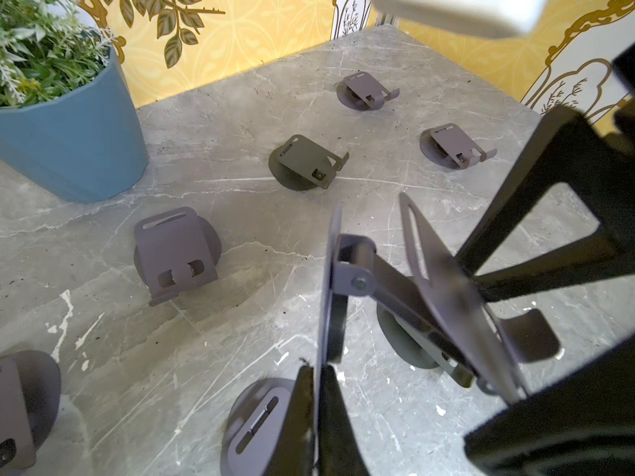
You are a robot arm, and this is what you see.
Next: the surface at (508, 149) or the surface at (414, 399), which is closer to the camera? The surface at (414, 399)
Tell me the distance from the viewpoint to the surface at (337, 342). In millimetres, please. 100 mm
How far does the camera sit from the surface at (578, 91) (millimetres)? 497 mm
